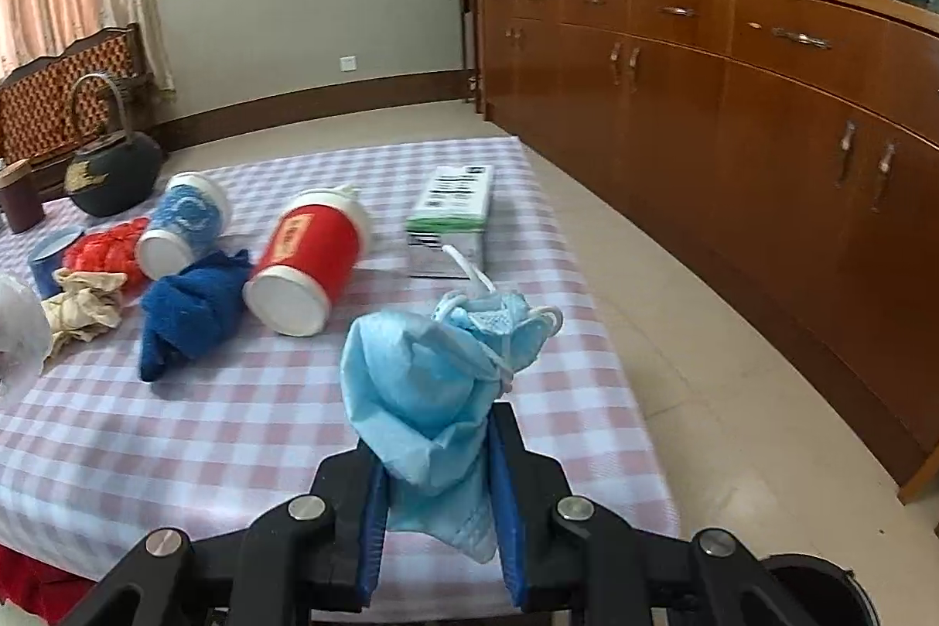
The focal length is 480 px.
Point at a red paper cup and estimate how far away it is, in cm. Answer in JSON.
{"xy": [308, 257], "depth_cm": 27.0}
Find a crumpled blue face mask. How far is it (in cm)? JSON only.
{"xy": [431, 381], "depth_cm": 9.9}
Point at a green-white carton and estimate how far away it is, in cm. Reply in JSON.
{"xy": [455, 218], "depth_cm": 31.6}
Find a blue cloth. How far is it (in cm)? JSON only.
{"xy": [184, 319], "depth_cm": 25.3}
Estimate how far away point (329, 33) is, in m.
2.286
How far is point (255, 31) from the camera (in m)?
2.167
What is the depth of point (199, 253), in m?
0.353
